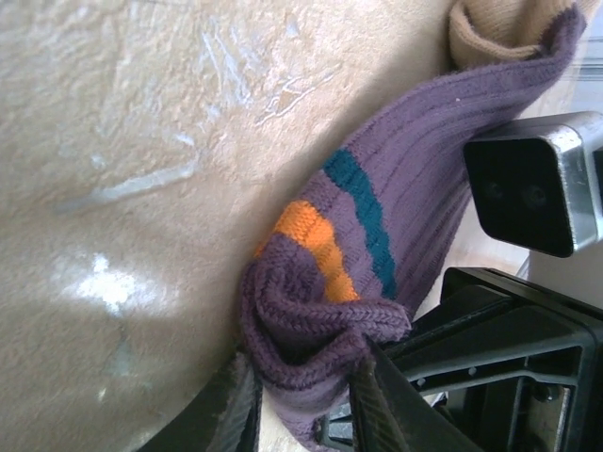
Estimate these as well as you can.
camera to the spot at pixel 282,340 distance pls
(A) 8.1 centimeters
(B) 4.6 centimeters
A
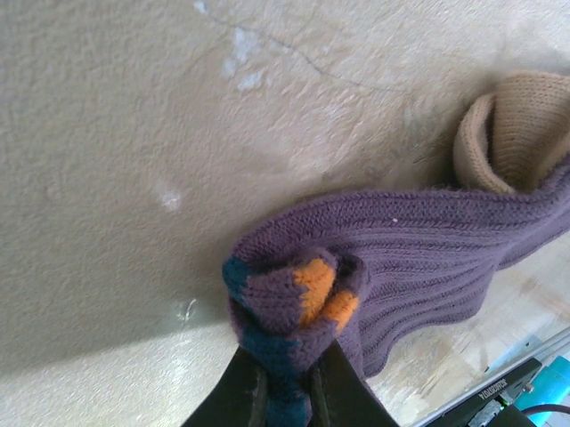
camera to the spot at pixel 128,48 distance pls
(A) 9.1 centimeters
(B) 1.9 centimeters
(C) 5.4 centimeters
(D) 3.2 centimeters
C
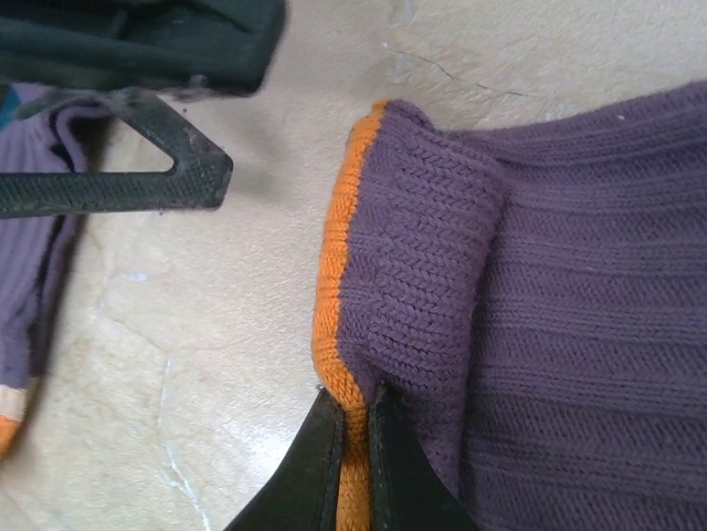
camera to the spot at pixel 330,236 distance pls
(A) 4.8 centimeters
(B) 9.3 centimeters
B
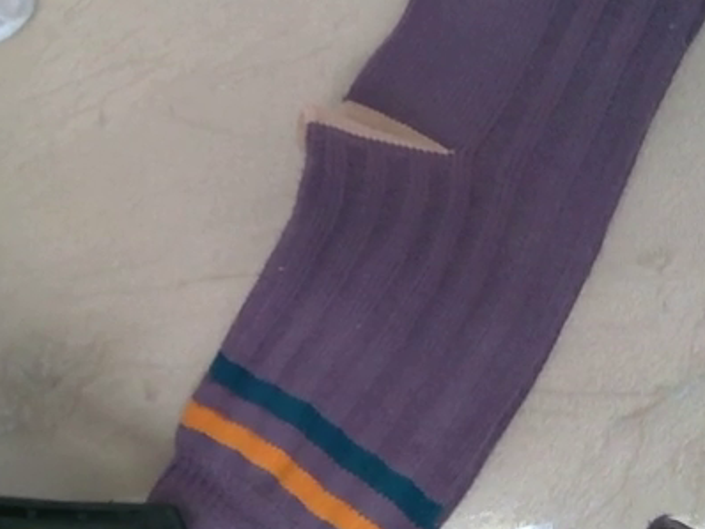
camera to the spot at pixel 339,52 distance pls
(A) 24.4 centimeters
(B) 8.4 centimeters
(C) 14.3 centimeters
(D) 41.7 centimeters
A
